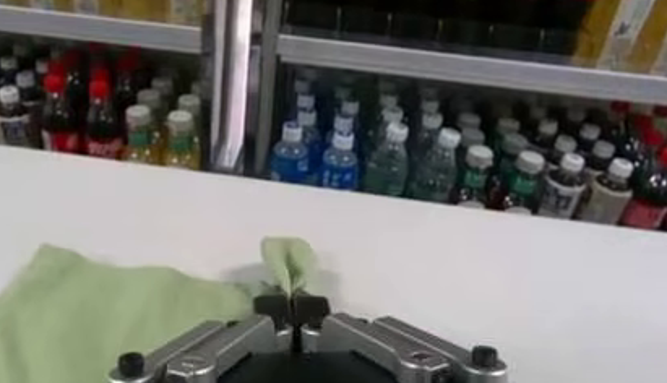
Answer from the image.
Query: Are the camera and pixel (354, 252) separated by more than 10 cm? Write 1 for yes and 0 for no.
Result: 1
Query: distance camera pixel (390, 265)
In cm, please. Digits only.
Result: 25.0
Query: Along the viewing direction, how far away is pixel (581, 81)? In cm, please. Digits only.
Result: 79.1
Query: What is the Euclidean distance between pixel (348, 133) and pixel (554, 64)? In cm, please. Digits only.
Result: 31.8
Query: Tell me the distance between the camera and pixel (662, 203). In cm, please. Digits only.
Result: 88.6
Query: Find the distance between pixel (348, 133) and the camera. In cm, please. Digits only.
Result: 88.9
